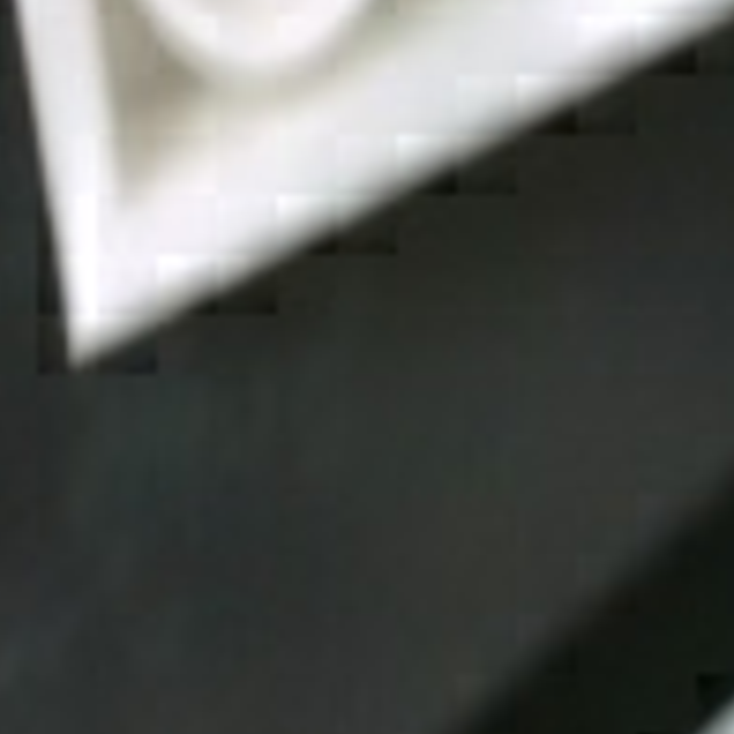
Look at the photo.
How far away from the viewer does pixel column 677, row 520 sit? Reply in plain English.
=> The z-distance from the camera to pixel column 677, row 520 is 168 millimeters.
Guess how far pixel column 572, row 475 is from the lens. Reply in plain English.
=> As far as I can tell, pixel column 572, row 475 is 163 millimeters from the camera.
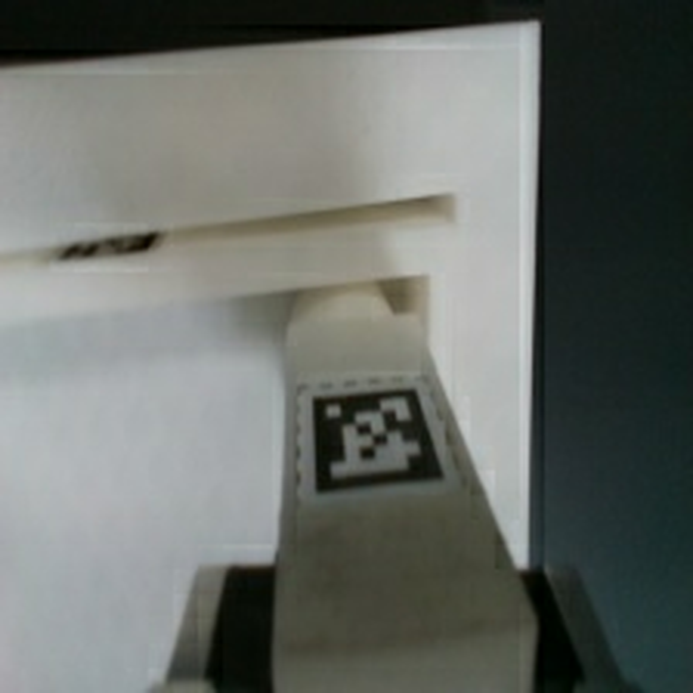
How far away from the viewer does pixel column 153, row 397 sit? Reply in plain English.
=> The z-distance from the camera to pixel column 153, row 397 is 137 millimeters.
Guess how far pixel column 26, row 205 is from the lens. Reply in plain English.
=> As far as I can tell, pixel column 26, row 205 is 100 millimeters from the camera.
